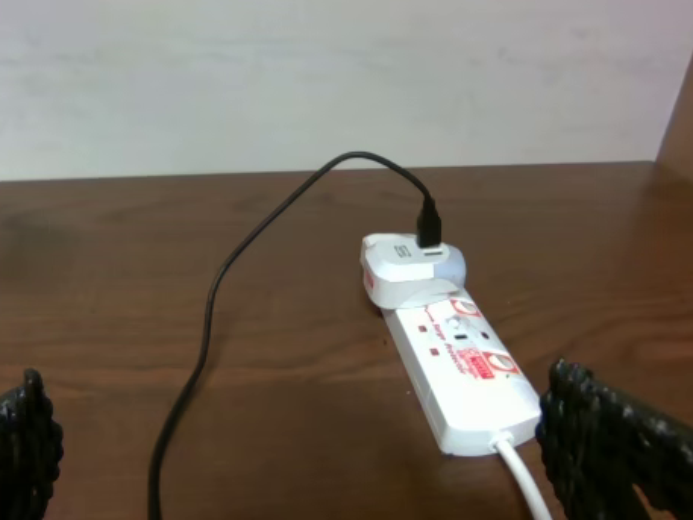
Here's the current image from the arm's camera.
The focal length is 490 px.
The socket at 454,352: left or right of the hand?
Going by the photo, right.
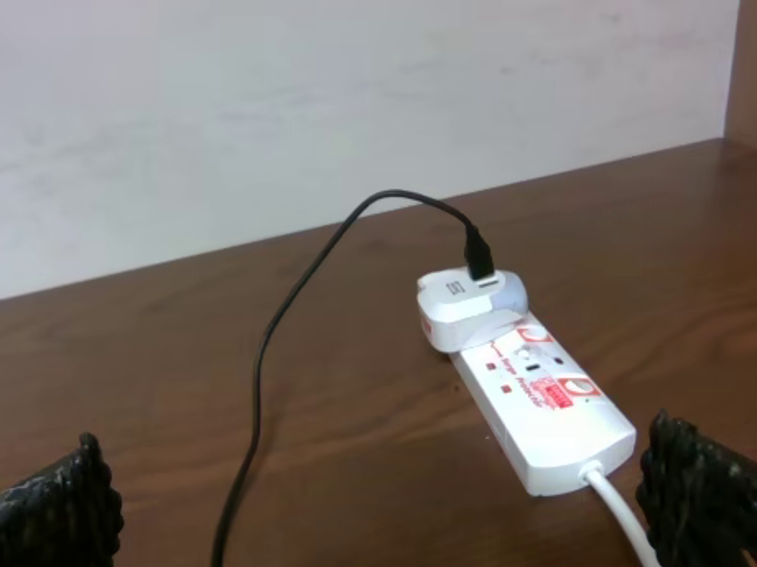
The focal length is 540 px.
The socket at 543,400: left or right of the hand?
Going by the photo, right.
